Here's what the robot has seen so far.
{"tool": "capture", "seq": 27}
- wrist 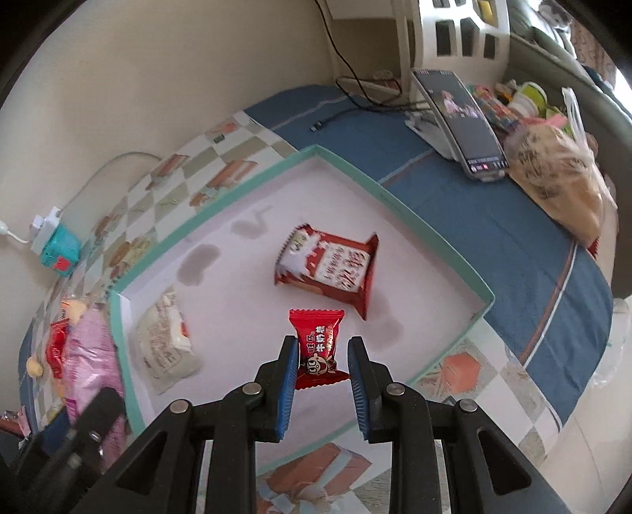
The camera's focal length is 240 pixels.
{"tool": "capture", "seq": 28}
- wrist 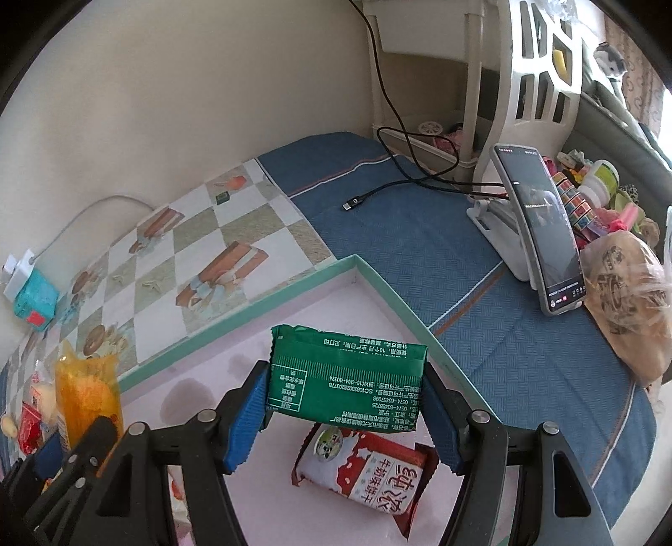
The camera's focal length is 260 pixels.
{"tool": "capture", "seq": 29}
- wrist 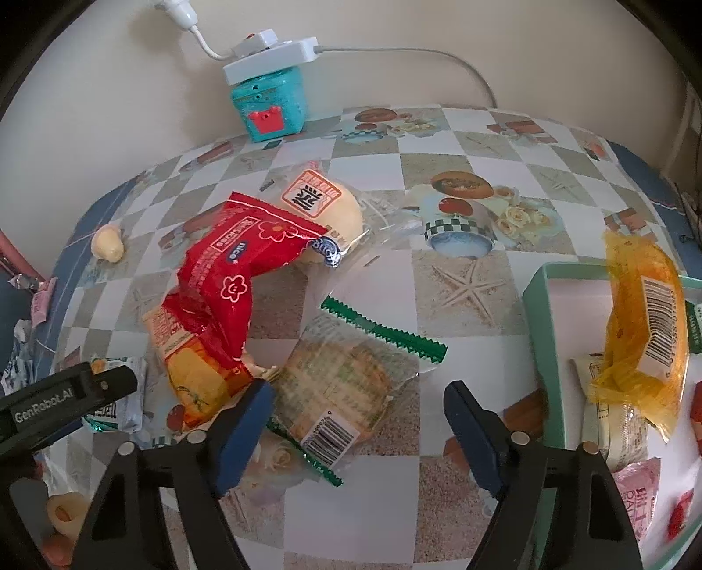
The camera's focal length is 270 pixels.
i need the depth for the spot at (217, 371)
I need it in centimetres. 11.4
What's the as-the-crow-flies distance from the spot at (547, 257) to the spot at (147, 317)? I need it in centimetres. 28.1
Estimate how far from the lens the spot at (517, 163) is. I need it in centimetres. 20.7
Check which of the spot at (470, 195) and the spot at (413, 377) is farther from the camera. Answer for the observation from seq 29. spot at (470, 195)
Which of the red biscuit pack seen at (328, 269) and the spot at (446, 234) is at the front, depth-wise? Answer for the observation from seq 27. red biscuit pack seen at (328, 269)
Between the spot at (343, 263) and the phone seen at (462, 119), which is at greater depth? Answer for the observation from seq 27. phone seen at (462, 119)
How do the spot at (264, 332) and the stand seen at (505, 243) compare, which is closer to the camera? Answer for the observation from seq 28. spot at (264, 332)
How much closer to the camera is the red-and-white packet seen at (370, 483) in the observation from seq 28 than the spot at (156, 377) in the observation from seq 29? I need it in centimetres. 4.3
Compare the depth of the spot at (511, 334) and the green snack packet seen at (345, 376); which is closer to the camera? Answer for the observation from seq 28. green snack packet seen at (345, 376)
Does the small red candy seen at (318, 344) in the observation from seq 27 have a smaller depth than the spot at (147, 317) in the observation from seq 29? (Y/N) Y
